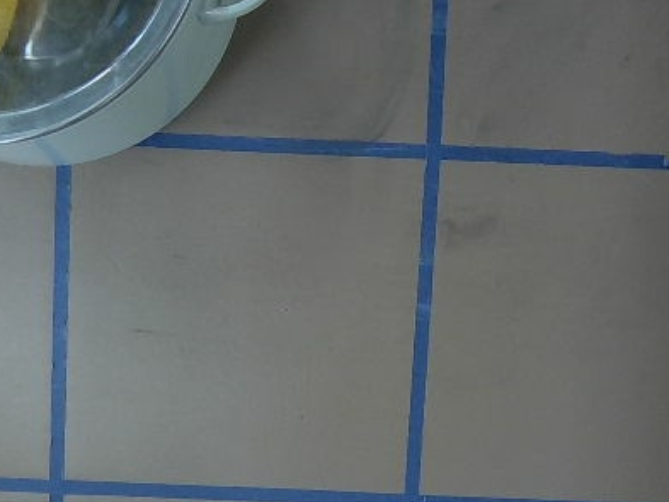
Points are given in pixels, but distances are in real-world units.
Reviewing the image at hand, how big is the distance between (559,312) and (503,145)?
11.9 centimetres

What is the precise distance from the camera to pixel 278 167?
52.3 cm

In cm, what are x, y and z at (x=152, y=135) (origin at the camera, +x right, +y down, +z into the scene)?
(-12.0, -7.6, 52.1)

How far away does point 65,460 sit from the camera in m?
0.539

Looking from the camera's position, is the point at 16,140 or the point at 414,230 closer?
the point at 16,140

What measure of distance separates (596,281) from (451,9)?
0.204m

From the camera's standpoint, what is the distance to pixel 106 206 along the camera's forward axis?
0.525 metres

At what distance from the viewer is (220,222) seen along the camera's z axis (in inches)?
20.69

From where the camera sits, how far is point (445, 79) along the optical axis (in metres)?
0.518

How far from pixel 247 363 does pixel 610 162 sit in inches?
10.90

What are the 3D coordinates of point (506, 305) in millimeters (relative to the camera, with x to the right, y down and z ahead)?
(116, 37, 529)

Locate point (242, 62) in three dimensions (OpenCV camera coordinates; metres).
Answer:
(-0.060, -0.123, 0.517)

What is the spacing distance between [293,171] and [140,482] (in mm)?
238

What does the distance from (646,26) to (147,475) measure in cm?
44.9

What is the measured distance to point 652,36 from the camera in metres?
0.515

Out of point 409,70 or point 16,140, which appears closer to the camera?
point 16,140

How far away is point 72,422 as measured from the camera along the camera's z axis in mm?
537

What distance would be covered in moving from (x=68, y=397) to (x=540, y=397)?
321 millimetres

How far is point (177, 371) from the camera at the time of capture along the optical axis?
0.534 meters

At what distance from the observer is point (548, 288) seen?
528 millimetres
